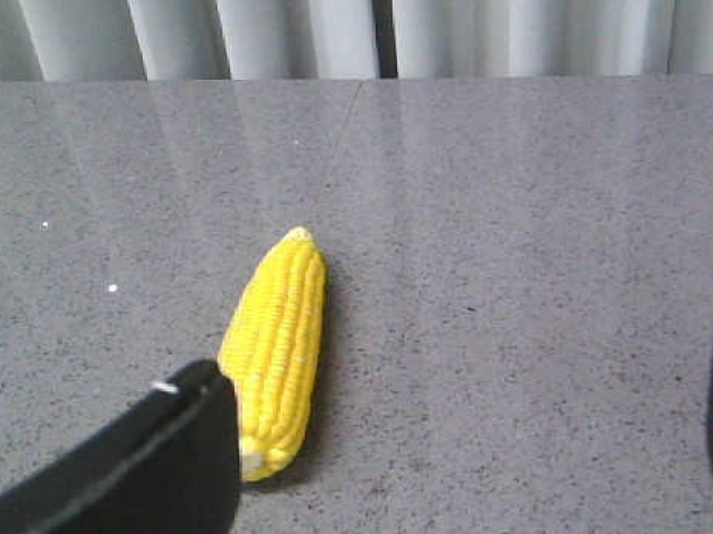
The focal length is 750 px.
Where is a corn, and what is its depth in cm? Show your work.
Pixel: (269, 353)
Endpoints: (220, 347), (316, 359)
Span in the image = sqrt((316 - 220)^2 + (359 - 347)^2) = 97 px
Actual span: about 4.7 cm
Depth = focal length * actual span / span in the image = 750 * 4.7 / 97 = 36.3 cm
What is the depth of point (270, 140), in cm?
65.7
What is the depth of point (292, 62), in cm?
79.7
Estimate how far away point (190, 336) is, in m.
0.45
